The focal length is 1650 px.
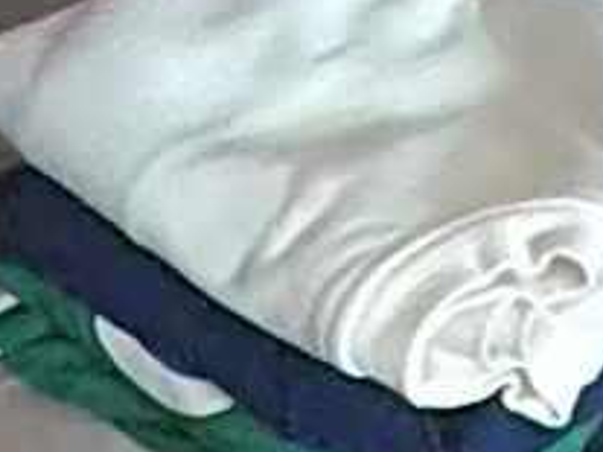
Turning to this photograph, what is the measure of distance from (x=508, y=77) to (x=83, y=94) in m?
0.166

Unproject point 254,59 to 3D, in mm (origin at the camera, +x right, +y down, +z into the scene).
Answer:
(-18, -65, 646)

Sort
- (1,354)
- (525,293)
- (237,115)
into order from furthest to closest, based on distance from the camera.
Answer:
(1,354) > (237,115) > (525,293)

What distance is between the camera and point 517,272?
53.3cm

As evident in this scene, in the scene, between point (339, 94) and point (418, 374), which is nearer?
point (418, 374)

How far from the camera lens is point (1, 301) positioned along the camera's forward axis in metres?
0.658

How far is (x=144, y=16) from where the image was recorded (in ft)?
2.107

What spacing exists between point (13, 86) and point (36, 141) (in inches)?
1.37

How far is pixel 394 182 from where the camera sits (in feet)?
1.918

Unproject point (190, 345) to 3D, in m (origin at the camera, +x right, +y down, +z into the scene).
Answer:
(-0.041, 0.044, 0.614)

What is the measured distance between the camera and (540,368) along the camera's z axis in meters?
0.558

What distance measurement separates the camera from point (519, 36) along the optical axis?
667mm

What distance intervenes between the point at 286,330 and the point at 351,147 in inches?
3.16

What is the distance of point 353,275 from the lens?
0.546 metres

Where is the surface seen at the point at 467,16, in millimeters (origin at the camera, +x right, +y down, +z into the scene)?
(69, -87, 684)

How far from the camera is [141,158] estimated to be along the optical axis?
0.583m

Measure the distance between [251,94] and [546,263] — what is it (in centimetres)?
15.7

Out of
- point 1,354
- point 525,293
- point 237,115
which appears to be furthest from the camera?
point 1,354

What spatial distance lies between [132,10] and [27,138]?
67 millimetres

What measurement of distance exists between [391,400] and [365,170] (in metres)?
0.087

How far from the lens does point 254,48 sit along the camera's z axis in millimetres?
650

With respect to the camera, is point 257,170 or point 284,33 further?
point 284,33

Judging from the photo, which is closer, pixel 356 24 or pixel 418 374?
pixel 418 374
